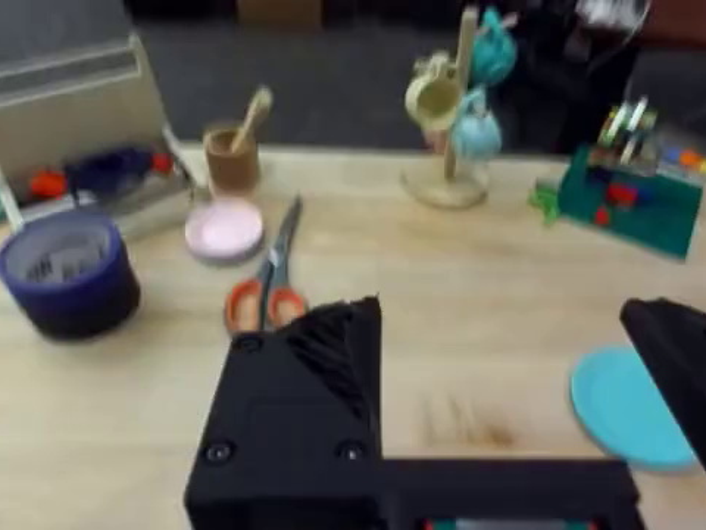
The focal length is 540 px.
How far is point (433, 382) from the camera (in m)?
0.47
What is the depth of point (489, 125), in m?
0.56
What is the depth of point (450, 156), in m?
0.63
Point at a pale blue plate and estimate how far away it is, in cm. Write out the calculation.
Location: (618, 404)
Endpoints: (589, 354), (655, 469)
Span in the image = √((655 − 589)² + (469 − 354)²) = 133 px
Actual span ≈ 10.6 cm
Distance from the camera = focal length × actual span ÷ span in the image = 540 × 10.6 ÷ 133 = 43.0 cm
